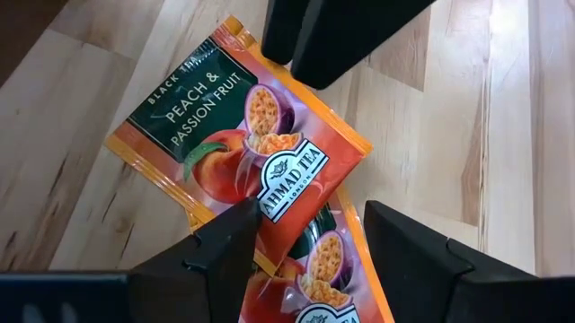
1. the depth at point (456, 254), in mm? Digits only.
66
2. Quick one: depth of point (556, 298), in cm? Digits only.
4.0
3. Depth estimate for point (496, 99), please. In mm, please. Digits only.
164
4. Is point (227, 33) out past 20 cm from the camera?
No.
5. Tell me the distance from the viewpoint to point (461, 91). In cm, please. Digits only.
15.5
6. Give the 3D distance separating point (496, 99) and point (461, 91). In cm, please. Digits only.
2.7
